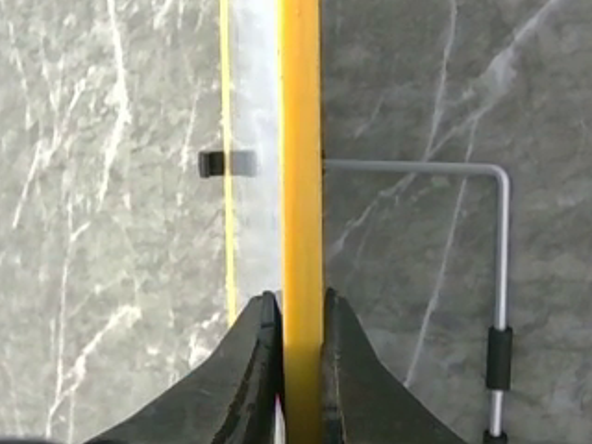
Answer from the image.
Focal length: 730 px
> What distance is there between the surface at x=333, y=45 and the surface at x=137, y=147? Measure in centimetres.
17.0 cm.
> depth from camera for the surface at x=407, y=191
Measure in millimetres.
336 mm.
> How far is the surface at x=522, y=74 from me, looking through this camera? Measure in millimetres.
294 mm.
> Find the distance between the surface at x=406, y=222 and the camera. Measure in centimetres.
33.9 cm.
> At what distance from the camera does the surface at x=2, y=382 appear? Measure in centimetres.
63.0 cm.
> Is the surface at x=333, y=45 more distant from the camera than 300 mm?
Yes.
